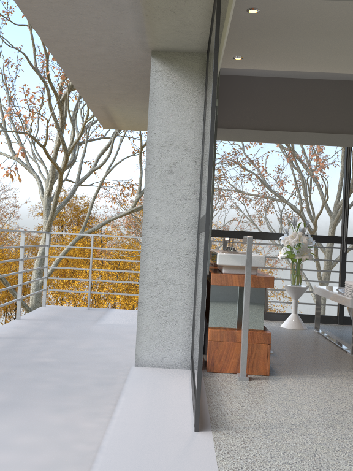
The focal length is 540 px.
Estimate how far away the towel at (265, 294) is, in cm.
488.1
